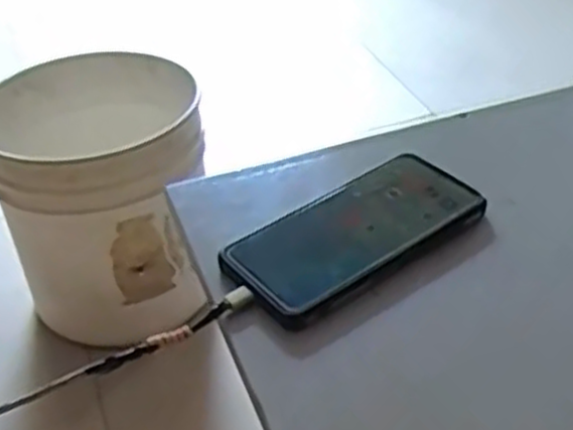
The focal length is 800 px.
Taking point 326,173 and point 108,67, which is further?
point 108,67

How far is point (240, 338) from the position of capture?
1.529 feet

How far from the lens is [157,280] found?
118.8cm

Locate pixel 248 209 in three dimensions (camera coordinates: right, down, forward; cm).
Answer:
(-2.6, -0.3, 54.5)

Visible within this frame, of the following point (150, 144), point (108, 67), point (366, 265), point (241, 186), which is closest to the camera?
point (366, 265)

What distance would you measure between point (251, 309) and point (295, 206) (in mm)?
95

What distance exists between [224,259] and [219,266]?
0.045ft

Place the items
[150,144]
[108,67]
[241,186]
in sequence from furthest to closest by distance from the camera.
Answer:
[108,67] → [150,144] → [241,186]

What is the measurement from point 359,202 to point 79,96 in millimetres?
814

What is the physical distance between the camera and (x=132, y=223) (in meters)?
1.098

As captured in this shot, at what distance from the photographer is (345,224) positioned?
1.694 feet

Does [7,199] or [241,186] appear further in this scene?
[7,199]

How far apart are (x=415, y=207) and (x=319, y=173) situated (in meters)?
0.083

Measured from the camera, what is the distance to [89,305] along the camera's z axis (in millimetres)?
1187

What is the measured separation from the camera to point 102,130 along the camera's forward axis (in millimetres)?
1304

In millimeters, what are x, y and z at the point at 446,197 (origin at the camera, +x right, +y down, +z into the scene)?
(107, -11, 532)

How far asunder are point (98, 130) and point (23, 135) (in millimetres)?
121

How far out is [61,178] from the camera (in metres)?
1.033

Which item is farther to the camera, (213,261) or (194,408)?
(194,408)

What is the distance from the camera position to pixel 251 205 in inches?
21.58

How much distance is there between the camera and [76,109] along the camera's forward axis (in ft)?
4.106

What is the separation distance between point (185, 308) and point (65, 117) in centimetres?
34.8

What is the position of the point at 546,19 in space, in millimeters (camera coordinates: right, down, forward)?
(761, -572, 2300)
